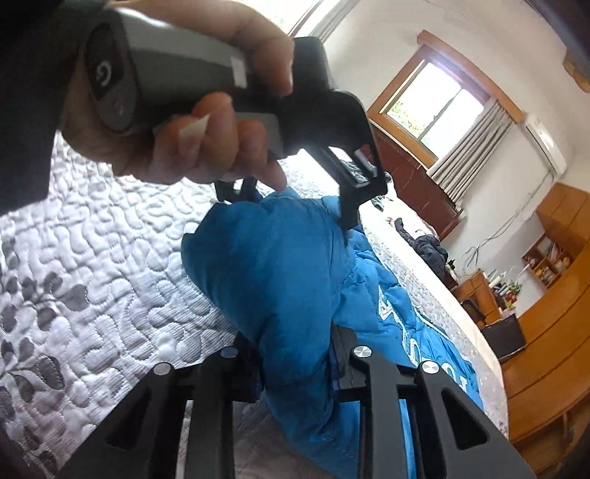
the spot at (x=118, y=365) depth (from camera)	100 mm
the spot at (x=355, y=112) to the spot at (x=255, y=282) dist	118 mm
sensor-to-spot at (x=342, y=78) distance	2251 mm
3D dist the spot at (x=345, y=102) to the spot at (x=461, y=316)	681 mm
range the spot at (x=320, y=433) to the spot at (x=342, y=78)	3242 mm
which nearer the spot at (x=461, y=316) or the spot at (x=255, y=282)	the spot at (x=255, y=282)
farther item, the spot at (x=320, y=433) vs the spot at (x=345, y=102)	the spot at (x=345, y=102)
